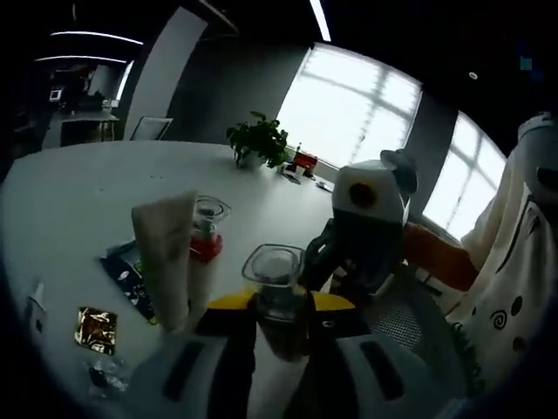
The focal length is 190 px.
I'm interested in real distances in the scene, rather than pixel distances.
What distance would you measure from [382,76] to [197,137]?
3.079m

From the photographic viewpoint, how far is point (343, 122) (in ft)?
7.115

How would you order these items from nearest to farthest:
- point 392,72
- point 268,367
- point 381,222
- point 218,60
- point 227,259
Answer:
point 381,222 → point 268,367 → point 227,259 → point 392,72 → point 218,60

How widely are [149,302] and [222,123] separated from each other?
115.36 inches

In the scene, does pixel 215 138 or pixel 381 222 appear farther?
pixel 215 138

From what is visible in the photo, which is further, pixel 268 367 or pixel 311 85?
pixel 311 85

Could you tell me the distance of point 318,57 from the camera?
1.989 meters

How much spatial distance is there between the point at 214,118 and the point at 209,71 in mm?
988

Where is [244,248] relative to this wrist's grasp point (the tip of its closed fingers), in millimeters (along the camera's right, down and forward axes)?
(-81, 35, 267)

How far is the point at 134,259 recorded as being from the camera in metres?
0.222

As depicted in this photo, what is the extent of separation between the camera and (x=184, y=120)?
2.723 metres

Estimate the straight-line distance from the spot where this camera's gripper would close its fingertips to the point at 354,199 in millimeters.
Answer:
95

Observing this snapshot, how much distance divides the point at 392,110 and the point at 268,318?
2.719 m

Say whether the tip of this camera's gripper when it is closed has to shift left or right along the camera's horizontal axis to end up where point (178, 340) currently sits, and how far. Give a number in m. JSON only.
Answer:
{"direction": "left", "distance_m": 0.047}

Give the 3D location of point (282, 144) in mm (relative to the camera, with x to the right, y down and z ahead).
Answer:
(2, -371, 1015)

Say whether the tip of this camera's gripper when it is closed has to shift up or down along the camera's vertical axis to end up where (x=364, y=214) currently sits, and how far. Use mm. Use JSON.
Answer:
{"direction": "up", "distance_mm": 46}

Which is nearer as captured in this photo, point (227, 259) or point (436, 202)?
point (227, 259)

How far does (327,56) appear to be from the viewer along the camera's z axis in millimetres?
1947

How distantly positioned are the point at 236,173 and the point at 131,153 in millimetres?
551

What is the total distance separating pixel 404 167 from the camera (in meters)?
0.138

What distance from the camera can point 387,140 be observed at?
2034 millimetres

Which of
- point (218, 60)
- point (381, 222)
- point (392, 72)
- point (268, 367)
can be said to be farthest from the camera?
point (218, 60)

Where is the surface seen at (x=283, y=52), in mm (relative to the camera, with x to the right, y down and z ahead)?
(18, -2370, 2048)

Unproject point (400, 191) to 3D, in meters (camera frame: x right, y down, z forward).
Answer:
(0.105, -0.016, 0.140)

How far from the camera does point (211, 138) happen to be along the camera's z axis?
270.1 centimetres

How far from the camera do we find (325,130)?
2.271 metres

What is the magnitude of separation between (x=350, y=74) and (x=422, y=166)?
1588 millimetres
